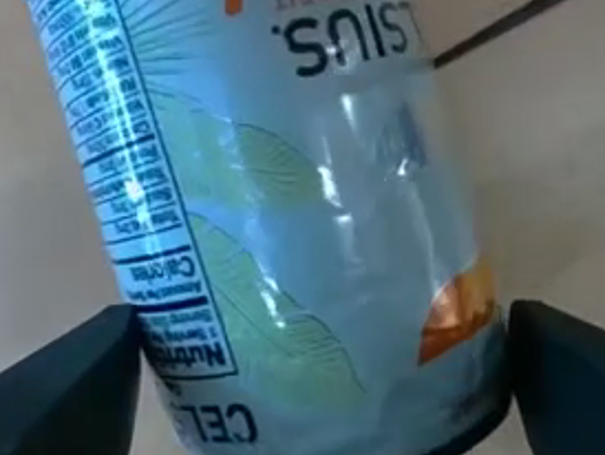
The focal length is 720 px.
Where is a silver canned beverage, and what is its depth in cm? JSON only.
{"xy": [261, 142], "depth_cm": 8.9}
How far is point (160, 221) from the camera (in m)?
0.094
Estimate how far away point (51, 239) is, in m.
0.141
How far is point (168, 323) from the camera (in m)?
0.097
